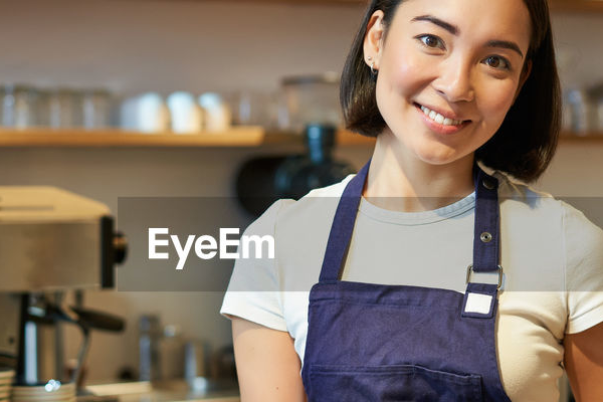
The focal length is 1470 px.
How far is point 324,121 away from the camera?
461cm

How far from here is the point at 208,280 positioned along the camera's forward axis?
63.0 inches

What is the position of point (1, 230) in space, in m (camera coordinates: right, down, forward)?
(-0.52, 0.05, 2.54)

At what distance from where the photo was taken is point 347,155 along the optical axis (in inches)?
196

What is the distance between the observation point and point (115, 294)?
15.0 feet

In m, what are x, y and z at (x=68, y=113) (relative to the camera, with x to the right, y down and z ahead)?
(-0.67, -0.25, 4.26)

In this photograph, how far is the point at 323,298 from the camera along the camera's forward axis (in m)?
1.38

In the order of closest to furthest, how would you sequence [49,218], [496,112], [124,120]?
[496,112]
[49,218]
[124,120]

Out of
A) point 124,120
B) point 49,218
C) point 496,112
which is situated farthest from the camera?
point 124,120

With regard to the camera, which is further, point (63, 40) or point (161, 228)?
point (63, 40)

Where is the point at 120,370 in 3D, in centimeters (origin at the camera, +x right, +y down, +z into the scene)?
(-57, 53, 458)

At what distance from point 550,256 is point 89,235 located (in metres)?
1.45

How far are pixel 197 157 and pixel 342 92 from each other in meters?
3.24

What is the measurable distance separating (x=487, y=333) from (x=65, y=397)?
132 cm

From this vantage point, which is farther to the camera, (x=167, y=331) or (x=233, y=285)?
(x=167, y=331)

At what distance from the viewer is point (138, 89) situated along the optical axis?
4.62 meters

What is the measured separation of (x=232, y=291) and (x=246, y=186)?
10.7ft

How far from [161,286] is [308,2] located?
3.34m

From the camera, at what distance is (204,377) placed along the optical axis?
180 inches

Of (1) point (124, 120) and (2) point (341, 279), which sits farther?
(1) point (124, 120)

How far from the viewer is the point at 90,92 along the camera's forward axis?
4.30 metres

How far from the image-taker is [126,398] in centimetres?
411

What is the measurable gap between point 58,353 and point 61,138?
60.3 inches
